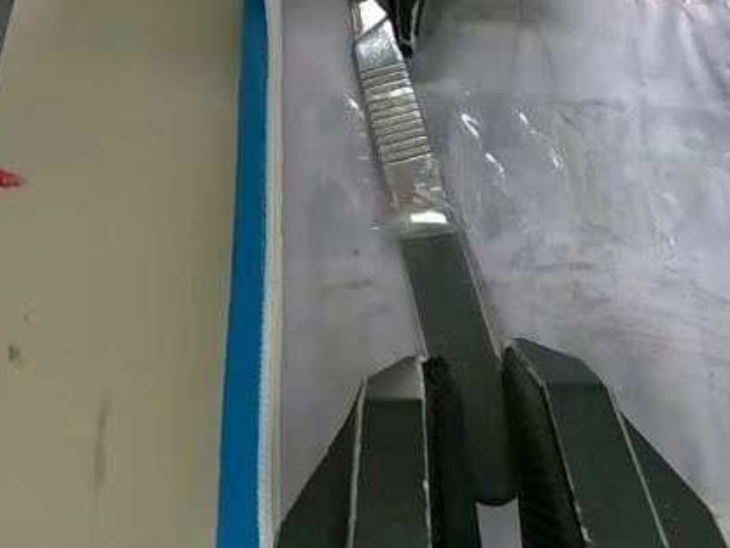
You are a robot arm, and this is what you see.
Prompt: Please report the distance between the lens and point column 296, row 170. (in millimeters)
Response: 140 millimeters.

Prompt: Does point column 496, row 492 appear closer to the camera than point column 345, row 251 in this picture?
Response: Yes.

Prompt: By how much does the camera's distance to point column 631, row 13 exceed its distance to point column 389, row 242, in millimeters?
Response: 25 millimeters.

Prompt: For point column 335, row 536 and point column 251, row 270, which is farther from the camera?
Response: Point column 251, row 270.

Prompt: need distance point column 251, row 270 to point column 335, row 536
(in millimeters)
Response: 78 millimeters.

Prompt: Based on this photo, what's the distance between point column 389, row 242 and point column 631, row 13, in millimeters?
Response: 81 millimeters.

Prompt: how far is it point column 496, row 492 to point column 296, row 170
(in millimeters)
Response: 76 millimeters.

